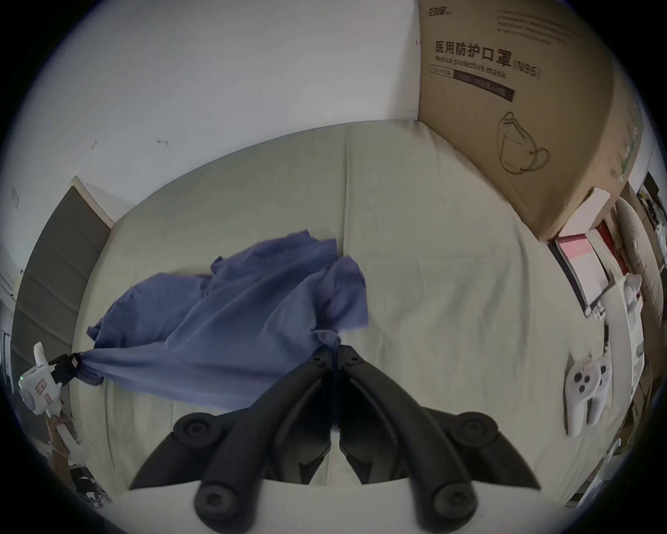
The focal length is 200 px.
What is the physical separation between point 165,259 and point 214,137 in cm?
46.7

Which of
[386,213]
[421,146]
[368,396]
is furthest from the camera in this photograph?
[421,146]

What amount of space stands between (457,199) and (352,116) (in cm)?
48.5

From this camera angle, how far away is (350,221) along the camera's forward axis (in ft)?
0.94

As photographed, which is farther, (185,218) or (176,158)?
(176,158)

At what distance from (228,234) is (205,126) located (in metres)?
0.49

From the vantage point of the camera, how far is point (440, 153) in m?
0.39

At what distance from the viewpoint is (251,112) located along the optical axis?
1.527 ft

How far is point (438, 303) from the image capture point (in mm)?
206

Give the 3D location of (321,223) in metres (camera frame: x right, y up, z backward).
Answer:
(-0.018, 0.066, -0.292)

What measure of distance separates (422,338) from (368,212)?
0.20 meters

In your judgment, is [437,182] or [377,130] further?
[377,130]

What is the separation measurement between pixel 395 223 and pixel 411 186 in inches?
4.10

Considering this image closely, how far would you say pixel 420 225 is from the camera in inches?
10.58

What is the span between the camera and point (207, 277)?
266 millimetres

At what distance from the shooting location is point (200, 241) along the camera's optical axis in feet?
1.04

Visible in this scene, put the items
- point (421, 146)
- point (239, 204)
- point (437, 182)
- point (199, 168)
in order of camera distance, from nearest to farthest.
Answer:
point (437, 182)
point (239, 204)
point (421, 146)
point (199, 168)

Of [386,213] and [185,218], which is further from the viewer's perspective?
[185,218]

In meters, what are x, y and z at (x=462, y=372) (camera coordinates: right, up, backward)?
(0.137, -0.112, -0.161)

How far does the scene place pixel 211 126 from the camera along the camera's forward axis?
461 mm

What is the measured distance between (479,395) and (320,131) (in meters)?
0.70

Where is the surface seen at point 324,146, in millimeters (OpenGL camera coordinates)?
(-23, 308, -443)

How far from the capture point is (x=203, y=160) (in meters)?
0.55
